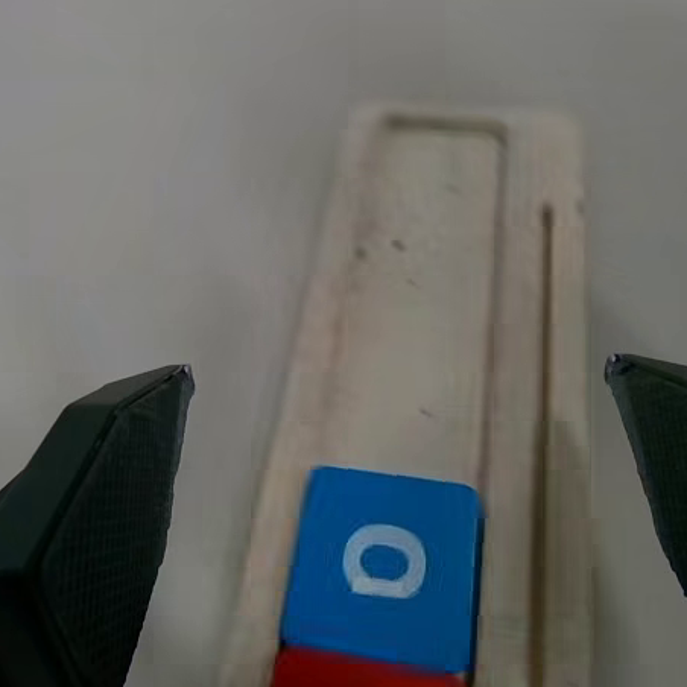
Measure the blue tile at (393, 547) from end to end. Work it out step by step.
Real span ~ 3.0 cm
Edges: (373, 659), (407, 477)
Span in pixels = sqrt((407 - 373)**2 + (659 - 477)**2) = 185 px
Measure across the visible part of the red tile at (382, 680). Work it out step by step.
Real span ~ 2.8 cm
Edges: (274, 680), (458, 680)
Span in pixels = 458 - 274 = 184 px
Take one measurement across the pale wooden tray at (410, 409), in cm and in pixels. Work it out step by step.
Real span ~ 6.1 cm
Edges: (281, 409), (585, 409)
Span in pixels = 585 - 281 = 304 px
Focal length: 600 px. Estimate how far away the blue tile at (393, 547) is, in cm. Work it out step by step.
Distance = focal length * real span / span in pixels = 600 * 3.0 / 185 = 9.7 cm
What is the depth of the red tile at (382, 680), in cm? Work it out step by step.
Distance = focal length * real span / span in pixels = 600 * 2.8 / 184 = 9.1 cm
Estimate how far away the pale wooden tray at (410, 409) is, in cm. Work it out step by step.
Distance = focal length * real span / span in pixels = 600 * 6.1 / 304 = 12.0 cm
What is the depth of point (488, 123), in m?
0.152
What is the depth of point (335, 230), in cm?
14.2
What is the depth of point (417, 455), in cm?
11.5
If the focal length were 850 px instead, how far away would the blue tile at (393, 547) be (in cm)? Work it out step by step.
Distance = focal length * real span / span in pixels = 850 * 3.0 / 185 = 13.8 cm
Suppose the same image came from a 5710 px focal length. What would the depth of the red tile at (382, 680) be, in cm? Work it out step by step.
Distance = focal length * real span / span in pixels = 5710 * 2.8 / 184 = 86.9 cm
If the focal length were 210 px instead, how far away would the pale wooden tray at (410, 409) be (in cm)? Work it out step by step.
Distance = focal length * real span / span in pixels = 210 * 6.1 / 304 = 4.2 cm
